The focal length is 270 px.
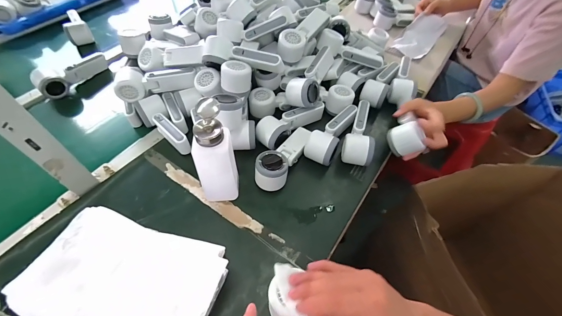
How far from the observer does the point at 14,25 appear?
793mm

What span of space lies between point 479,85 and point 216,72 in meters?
0.808

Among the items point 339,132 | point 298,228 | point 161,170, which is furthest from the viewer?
point 339,132

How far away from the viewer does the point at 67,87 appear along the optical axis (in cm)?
65.6

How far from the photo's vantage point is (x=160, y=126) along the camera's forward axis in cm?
54.0

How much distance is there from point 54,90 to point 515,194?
132.1 centimetres

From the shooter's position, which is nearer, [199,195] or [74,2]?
[199,195]

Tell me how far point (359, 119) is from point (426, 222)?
1.025ft

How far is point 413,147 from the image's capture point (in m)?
0.501

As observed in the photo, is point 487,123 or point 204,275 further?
point 487,123

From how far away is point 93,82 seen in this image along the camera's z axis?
702 millimetres

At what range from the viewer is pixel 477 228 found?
1027 mm

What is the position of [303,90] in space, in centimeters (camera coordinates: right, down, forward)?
(4.4, -13.3, 53.1)

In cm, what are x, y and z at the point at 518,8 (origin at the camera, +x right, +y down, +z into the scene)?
(58.7, -36.9, 66.0)

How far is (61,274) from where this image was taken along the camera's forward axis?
348mm

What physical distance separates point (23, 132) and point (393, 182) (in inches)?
50.59

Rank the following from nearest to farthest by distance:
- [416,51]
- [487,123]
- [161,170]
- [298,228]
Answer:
[298,228] < [161,170] < [416,51] < [487,123]

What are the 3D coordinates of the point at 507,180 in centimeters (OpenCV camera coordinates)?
(69.8, 6.9, 82.0)

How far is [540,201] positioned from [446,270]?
1.683ft

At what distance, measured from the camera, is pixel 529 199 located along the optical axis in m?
0.828

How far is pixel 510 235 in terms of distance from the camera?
94.3cm

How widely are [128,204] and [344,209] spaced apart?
0.377 metres

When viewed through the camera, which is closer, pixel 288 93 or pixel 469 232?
pixel 288 93
